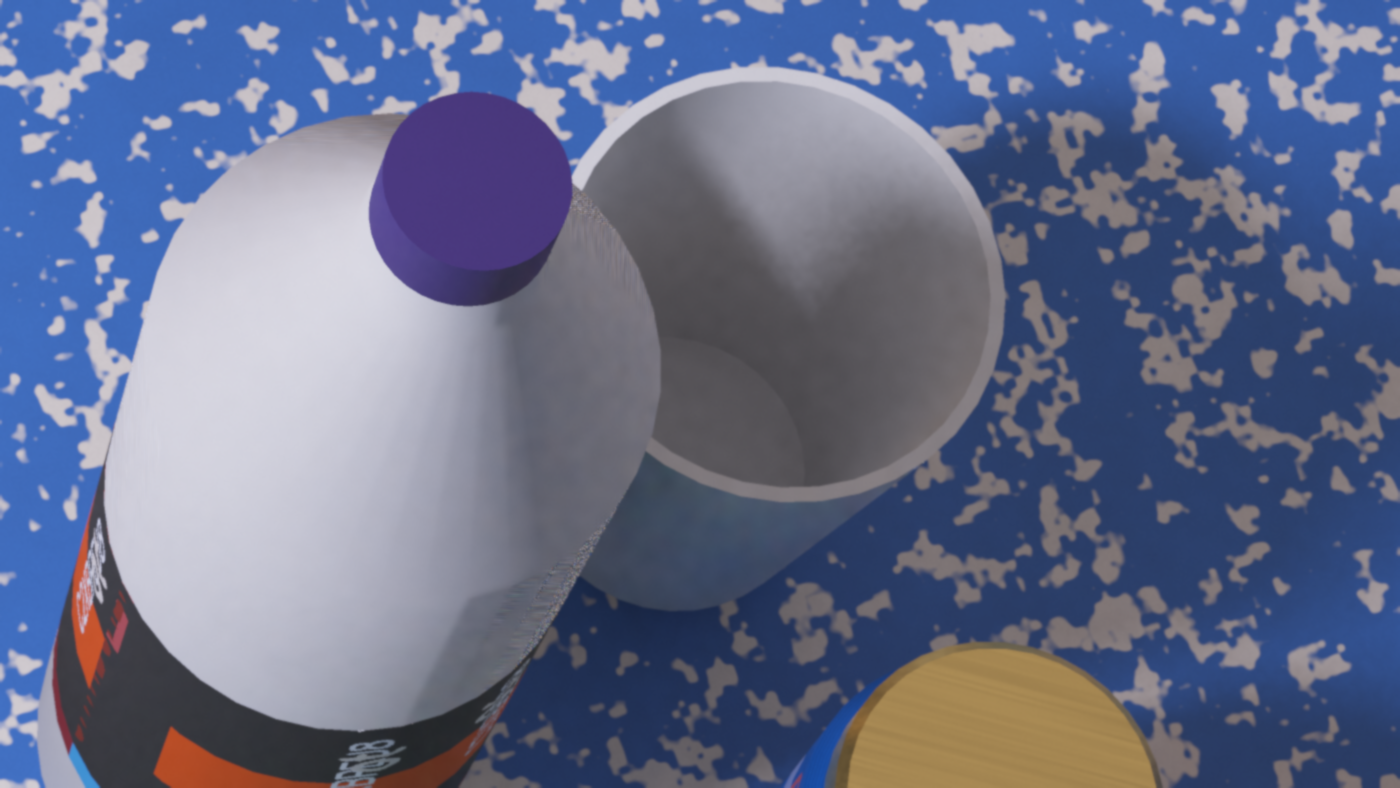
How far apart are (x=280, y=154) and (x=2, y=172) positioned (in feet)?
0.860

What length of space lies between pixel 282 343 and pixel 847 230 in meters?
0.259

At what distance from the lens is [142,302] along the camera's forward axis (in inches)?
45.06

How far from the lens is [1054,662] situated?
101.4 centimetres

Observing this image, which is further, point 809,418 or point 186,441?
point 809,418

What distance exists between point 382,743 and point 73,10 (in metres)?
0.256

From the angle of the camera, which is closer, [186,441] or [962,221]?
[186,441]

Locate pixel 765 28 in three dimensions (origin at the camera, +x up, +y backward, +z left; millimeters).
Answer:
(82, -1195, -15)

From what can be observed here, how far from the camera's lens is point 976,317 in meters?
1.063

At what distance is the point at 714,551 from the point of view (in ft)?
3.552

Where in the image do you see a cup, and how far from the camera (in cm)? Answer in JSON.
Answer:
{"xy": [785, 320], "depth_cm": 114.1}

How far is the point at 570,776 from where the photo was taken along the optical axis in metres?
1.127

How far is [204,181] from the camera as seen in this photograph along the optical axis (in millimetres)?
1157

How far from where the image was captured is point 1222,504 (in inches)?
46.37

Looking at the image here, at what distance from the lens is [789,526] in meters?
1.059

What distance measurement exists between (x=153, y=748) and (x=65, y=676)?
0.152 ft

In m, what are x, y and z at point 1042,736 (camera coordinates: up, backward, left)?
(-0.065, -1.008, -0.065)

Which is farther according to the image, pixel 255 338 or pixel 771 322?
pixel 771 322
